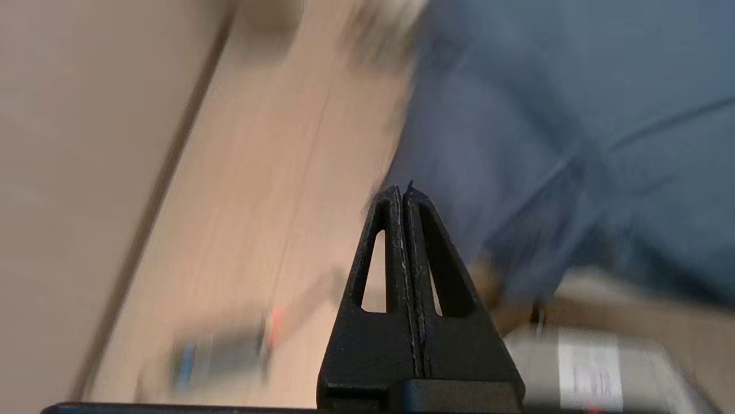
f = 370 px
In the real scene, the surface at <672, 60> and the surface at <316, 262> are separated by 753 mm, point to point.
The surface at <316, 262> lies at roughly 926 mm from the camera.
The camera sees the surface at <155, 203> at a depth of 965 mm.
The surface at <686, 198> and the surface at <636, 106> sit about 108 mm from each other.
A straight line from the surface at <619, 134> to the surface at <155, 203> would be 998 mm long.
The estimated depth of the surface at <351, 115> from the camera is 1043 mm.
